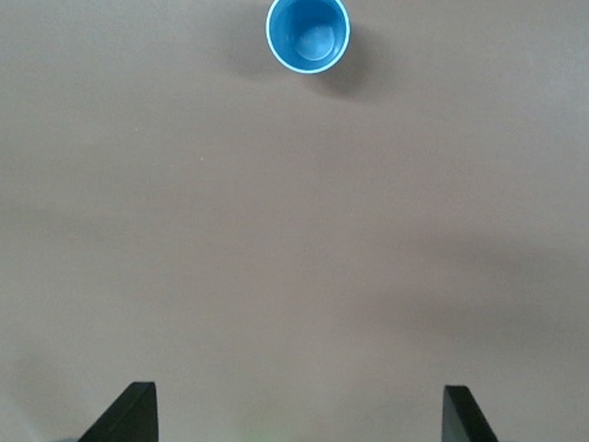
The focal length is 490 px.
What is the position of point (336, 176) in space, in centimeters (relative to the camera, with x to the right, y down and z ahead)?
(5.2, -5.4, 59.5)

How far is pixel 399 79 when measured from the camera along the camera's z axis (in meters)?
0.56

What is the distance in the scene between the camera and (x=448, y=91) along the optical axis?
1.820 feet

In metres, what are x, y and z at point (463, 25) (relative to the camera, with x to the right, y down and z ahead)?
(0.192, -0.221, 0.534)

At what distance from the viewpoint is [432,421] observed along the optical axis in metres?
0.68

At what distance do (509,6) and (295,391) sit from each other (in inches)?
21.93

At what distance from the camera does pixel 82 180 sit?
24.65 inches

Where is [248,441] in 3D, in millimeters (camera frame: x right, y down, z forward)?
(-65, 319, 711)

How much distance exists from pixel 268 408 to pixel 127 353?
209 mm

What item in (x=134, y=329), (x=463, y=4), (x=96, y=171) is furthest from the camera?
(x=134, y=329)

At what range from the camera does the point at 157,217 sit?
0.63 m

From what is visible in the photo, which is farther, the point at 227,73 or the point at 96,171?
the point at 96,171

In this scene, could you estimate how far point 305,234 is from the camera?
619 millimetres

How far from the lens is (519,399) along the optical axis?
65.4cm

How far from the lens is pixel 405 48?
547 mm

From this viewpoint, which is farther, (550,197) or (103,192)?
(103,192)

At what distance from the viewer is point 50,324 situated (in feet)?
2.25

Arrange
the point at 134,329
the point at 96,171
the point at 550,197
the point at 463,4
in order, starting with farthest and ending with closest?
the point at 134,329 > the point at 96,171 > the point at 550,197 > the point at 463,4

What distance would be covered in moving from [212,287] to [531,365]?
445mm

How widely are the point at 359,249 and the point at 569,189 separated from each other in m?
0.27

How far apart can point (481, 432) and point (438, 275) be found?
0.52 meters

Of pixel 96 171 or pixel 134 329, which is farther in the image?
pixel 134 329

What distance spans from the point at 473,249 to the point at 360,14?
31.7 cm
